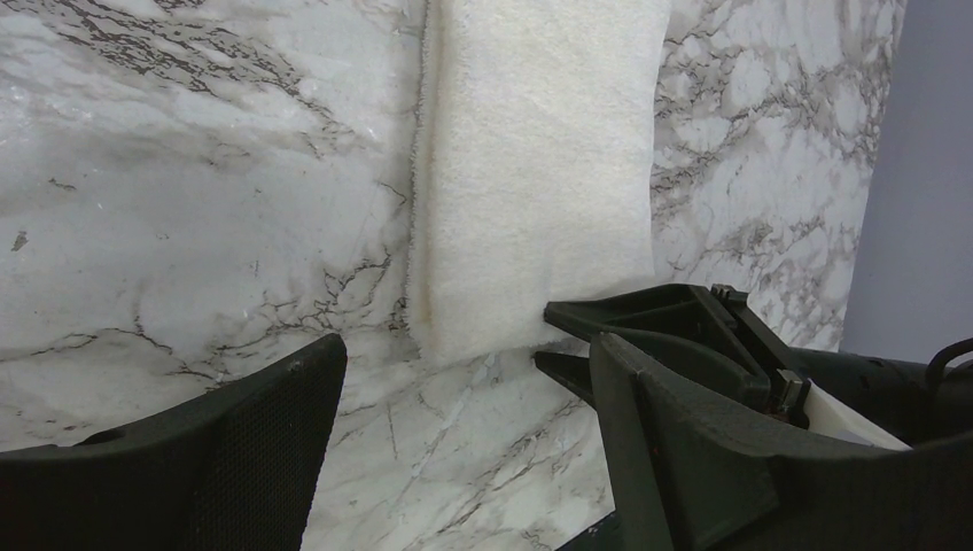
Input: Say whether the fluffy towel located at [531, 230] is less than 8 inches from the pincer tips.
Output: Yes.
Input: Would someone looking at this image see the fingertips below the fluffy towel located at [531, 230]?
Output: Yes.
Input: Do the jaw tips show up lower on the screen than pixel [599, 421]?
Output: No.
